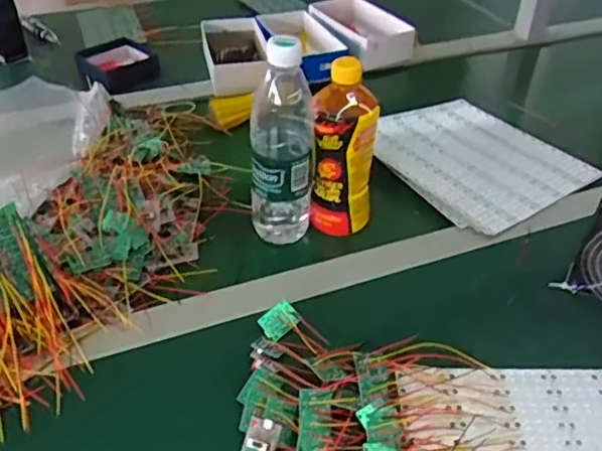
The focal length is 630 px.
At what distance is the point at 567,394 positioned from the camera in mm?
548

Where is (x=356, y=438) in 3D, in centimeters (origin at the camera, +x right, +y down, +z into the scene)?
(4.4, 16.7, 49.1)

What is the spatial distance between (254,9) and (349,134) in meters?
0.684

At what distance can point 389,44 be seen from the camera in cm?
104.3

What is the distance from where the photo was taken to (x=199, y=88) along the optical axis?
998 mm

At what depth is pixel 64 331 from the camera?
541 mm

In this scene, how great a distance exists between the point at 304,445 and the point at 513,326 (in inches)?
12.51

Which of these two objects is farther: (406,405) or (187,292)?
(187,292)

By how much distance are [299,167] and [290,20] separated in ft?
1.818

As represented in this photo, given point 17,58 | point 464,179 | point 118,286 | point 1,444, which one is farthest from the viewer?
point 17,58

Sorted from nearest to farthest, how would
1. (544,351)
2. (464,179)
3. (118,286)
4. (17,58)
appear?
(118,286)
(544,351)
(464,179)
(17,58)

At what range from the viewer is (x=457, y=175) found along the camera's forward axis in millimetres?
767

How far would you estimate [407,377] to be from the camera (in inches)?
21.70

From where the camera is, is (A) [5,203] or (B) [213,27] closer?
(A) [5,203]

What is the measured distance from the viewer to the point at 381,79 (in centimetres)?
114.5

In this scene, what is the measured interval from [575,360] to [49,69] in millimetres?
906

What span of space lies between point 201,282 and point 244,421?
0.181 metres

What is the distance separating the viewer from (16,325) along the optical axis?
0.537 meters

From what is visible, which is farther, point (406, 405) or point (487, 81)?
point (487, 81)

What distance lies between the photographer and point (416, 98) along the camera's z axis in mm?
1121

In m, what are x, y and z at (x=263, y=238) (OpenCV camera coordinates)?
(-0.042, 0.014, 0.697)

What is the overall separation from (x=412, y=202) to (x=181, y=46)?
20.26 inches

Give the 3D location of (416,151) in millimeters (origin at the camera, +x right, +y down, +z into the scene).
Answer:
(149, -95, 809)
